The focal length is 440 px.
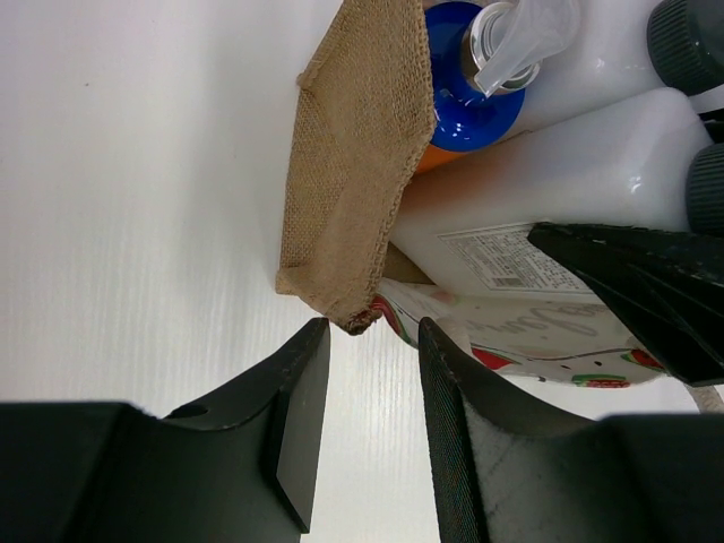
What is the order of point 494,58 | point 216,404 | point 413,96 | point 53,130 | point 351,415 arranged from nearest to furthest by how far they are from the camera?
1. point 216,404
2. point 494,58
3. point 413,96
4. point 53,130
5. point 351,415

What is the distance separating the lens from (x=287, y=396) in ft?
0.27

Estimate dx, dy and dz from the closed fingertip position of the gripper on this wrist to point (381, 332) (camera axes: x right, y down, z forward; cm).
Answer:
(0.9, 2.2, 15.3)

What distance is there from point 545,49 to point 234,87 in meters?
0.20

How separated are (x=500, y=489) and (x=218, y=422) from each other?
0.04 m

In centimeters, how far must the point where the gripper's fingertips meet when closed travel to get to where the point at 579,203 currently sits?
8.3

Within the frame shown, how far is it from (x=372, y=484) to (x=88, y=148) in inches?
10.81

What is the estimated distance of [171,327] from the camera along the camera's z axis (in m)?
0.26

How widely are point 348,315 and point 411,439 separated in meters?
0.20

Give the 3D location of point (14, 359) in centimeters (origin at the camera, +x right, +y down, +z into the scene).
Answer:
(-19.1, 4.7, 23.6)

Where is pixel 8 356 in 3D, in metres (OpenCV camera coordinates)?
(-0.194, 0.046, 0.235)

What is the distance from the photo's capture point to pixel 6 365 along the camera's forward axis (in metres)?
0.23

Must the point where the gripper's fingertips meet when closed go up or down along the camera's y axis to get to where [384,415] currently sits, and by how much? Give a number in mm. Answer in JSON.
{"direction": "down", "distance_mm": 80}

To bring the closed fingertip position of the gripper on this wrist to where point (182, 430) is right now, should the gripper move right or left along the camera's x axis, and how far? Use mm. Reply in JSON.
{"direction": "left", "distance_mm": 19}

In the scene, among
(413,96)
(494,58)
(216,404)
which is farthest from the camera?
(413,96)

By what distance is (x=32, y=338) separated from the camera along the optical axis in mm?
238

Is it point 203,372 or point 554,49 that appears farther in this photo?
point 203,372

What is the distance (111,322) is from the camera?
250mm

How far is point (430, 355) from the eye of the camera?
111 mm

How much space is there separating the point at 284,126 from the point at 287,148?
1.4cm

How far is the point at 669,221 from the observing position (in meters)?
0.14

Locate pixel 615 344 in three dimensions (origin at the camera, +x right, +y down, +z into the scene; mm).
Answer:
(115, 33, 203)

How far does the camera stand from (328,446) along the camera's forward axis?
0.961 ft

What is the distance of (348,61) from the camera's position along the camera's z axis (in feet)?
0.61

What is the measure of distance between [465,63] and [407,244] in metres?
0.12

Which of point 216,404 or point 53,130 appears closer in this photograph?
point 216,404

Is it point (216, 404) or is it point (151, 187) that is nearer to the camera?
point (216, 404)
